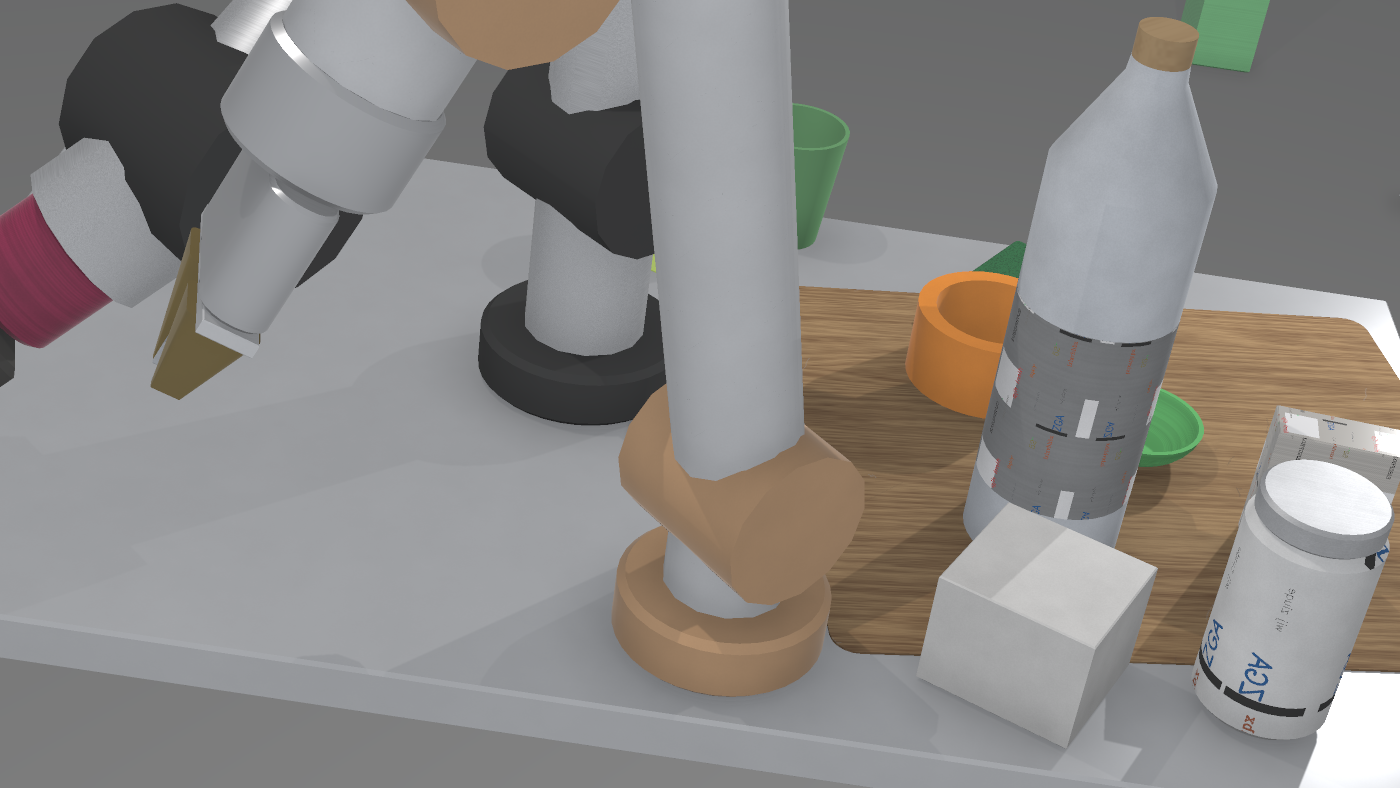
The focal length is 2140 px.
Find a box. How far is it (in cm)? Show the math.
Pixel: (1035, 623)
Endpoints: (993, 713), (1073, 531)
Size in pixels = √((1073 - 993)² + (713 - 531)²) = 199 px
Real size ≈ 10.4 cm
Distance = focal length × real size / size in pixels = 2140 × 10.4 / 199 = 111.8 cm
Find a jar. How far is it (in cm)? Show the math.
Pixel: (1292, 599)
Endpoints: (1248, 734), (1338, 466)
Size in pixels = √((1338 - 1248)² + (734 - 466)²) = 283 px
Real size ≈ 14.4 cm
Distance = focal length × real size / size in pixels = 2140 × 14.4 / 283 = 108.9 cm
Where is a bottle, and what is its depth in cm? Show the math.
Pixel: (1099, 297)
Endpoints: (1049, 519), (1168, 18)
Size in pixels = √((1168 - 1049)² + (519 - 18)²) = 515 px
Real size ≈ 27.9 cm
Distance = focal length × real size / size in pixels = 2140 × 27.9 / 515 = 115.9 cm
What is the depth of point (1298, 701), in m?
1.076
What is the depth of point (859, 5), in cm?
428.4
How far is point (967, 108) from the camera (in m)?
3.939
